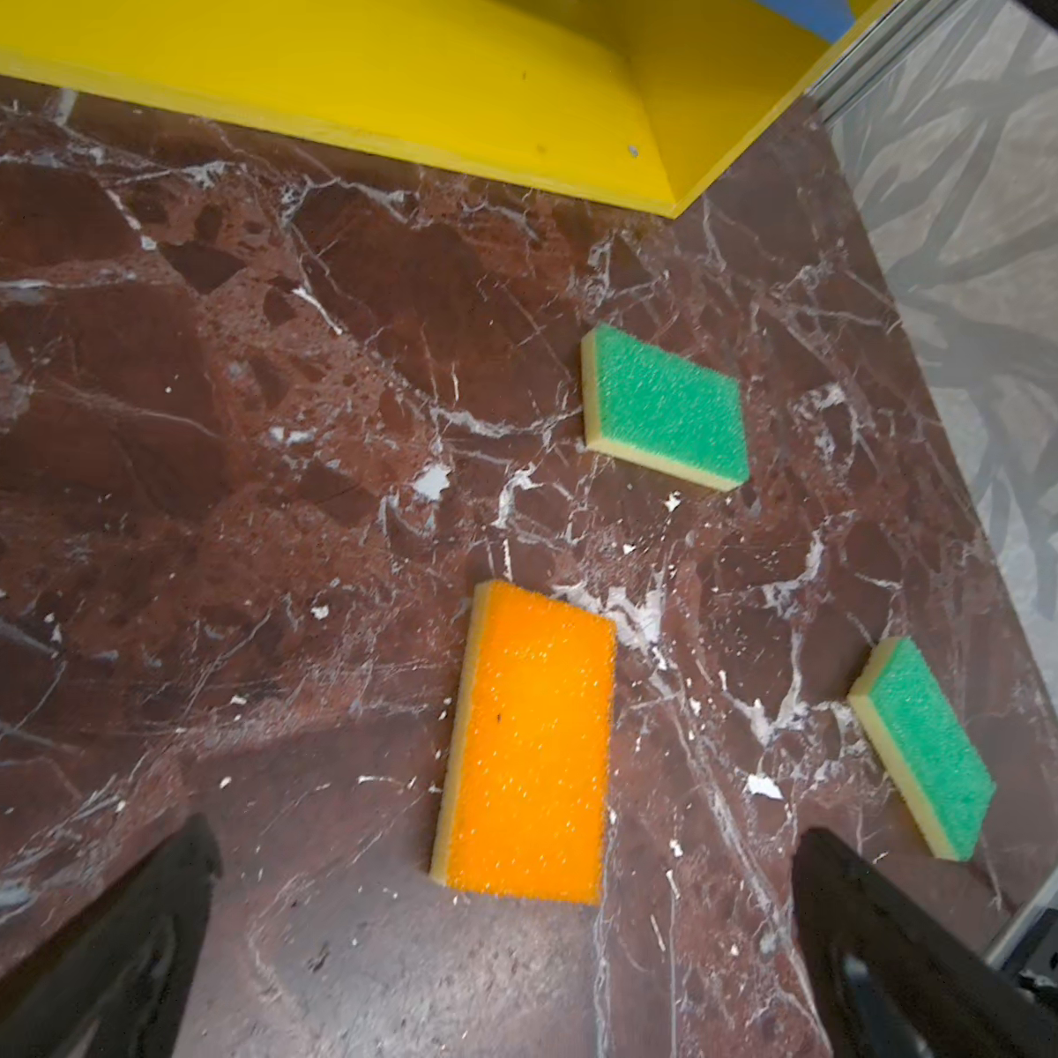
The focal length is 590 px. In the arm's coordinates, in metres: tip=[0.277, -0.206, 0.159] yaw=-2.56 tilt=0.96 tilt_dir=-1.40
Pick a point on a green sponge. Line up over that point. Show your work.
Green sponge: at (665, 416)
Going straight down, the gripper lands at: (294, 818)
Error right in the image ≈ 0.180 m
Error up in the image ≈ 0.196 m
Image right, in the arm's axes = (cos(yaw), sin(yaw)) = (cos(-2.56), sin(-2.56)) = (-0.836, -0.549)
Image up, in the arm's axes = (-sin(yaw), cos(yaw)) = (0.549, -0.836)
Move = error right × image right + error up × image up = 0.180 × (-0.836, -0.549) + 0.196 × (0.549, -0.836) = (-0.043, -0.263) m
Goal = tip + move = (0.277, -0.206) + (-0.043, -0.263) = (0.234, -0.469) m
Distance to move = √((-0.043)² + (-0.263)²) = 0.266 m
Already lined up (within 0.02 m)? 0.266 ≥ 0.02, so no
